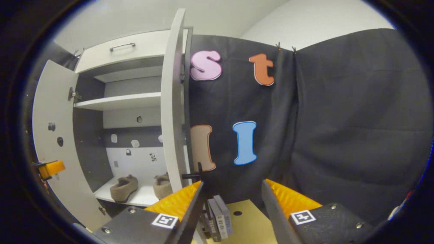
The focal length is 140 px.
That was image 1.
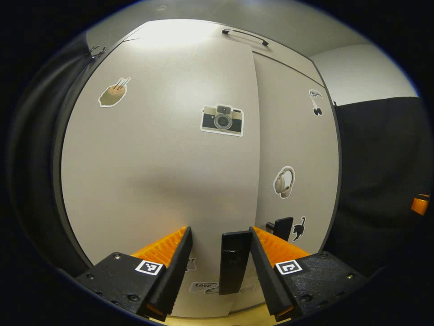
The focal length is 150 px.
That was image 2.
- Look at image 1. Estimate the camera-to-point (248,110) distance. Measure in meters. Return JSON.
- {"result_m": 0.813}
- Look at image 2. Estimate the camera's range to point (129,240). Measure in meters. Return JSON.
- {"result_m": 0.120}
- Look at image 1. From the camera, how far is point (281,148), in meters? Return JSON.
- {"result_m": 0.864}
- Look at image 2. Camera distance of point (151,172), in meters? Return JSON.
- {"result_m": 0.134}
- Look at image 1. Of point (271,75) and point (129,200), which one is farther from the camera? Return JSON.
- {"result": "point (271,75)"}
